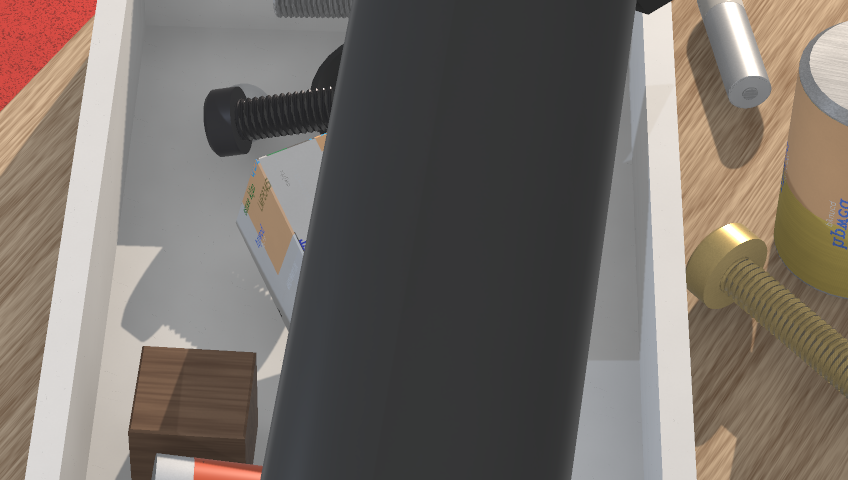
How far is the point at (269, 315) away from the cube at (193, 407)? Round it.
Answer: 0.1 metres
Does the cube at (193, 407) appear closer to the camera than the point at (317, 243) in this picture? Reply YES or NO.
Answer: NO
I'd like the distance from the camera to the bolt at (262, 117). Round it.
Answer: 1.3 metres
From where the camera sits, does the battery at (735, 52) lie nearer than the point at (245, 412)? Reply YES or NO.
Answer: NO
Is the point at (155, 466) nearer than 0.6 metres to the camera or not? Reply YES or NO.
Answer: NO
